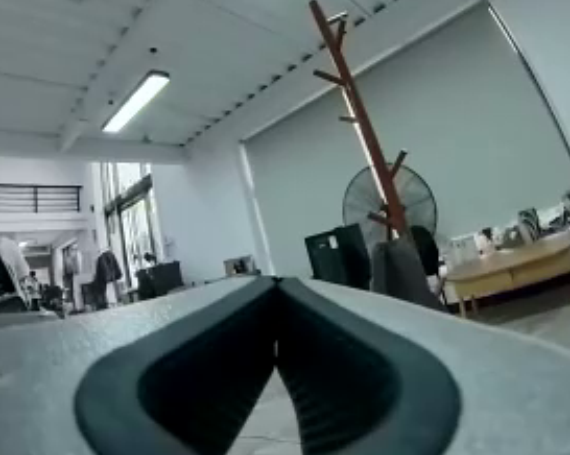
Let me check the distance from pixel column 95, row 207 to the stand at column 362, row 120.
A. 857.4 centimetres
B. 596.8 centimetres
B
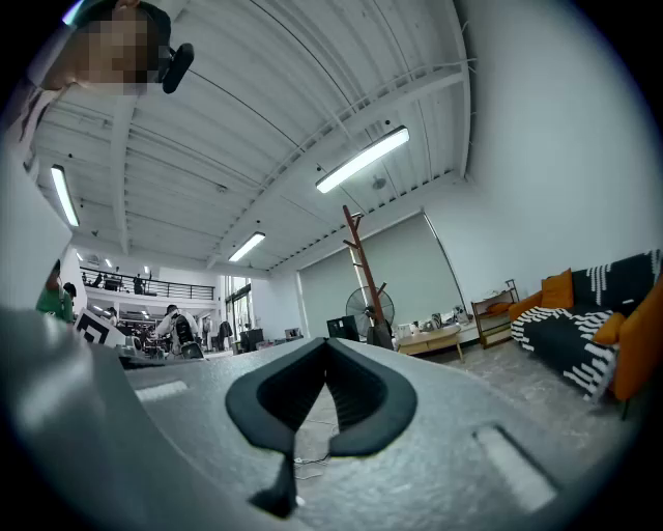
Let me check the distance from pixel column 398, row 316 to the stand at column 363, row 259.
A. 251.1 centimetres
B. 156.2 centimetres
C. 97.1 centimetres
A
